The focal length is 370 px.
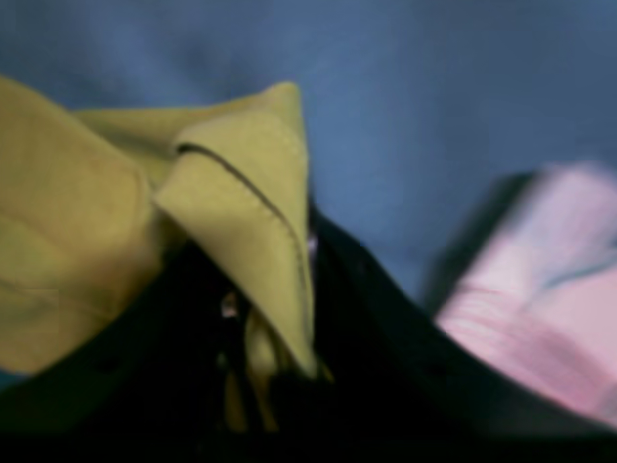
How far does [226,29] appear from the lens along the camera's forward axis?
0.113 metres

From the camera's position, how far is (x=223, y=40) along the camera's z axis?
0.373 feet

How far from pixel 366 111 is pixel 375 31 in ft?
0.068

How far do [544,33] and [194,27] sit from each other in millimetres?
97

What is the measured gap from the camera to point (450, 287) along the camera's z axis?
0.109 metres

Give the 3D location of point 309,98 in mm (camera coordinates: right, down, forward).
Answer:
(0, -39, 110)

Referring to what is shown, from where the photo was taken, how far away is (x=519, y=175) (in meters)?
0.099

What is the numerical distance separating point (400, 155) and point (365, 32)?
0.035 meters

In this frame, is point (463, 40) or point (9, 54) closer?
point (463, 40)

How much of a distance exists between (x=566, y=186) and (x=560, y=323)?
1.40 inches

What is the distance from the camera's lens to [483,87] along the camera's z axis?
0.319 feet

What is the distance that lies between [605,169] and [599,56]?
26 mm

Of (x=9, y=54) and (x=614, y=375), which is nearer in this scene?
(x=614, y=375)

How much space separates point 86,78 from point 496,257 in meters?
0.149

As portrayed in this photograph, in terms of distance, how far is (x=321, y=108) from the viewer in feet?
0.358

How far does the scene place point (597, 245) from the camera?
97 mm

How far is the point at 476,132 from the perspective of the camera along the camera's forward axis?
100 mm

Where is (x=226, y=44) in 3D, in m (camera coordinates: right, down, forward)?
(-0.026, -0.059, 0.113)

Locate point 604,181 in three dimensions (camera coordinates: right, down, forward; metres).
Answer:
(0.070, -0.012, 0.094)

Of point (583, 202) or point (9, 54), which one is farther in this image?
point (9, 54)

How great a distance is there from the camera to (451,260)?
10.7cm
